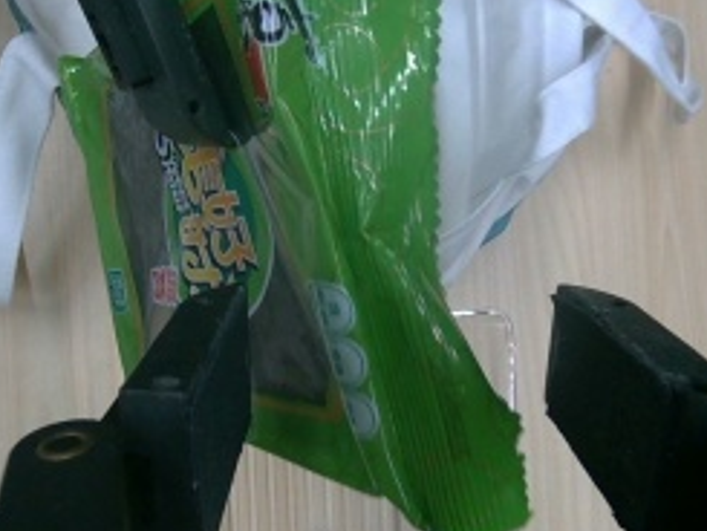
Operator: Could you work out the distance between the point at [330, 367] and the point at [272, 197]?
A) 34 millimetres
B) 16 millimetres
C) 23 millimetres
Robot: A)
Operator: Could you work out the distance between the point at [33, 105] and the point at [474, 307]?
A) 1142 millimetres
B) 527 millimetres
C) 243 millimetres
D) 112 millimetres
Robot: C)
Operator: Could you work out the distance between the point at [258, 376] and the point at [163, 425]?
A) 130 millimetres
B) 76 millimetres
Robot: B)
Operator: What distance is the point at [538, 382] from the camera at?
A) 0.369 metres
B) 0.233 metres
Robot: A)
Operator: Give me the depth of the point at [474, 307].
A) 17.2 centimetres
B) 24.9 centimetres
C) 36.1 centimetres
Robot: C)
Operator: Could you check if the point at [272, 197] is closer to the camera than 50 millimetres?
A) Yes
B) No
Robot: B)
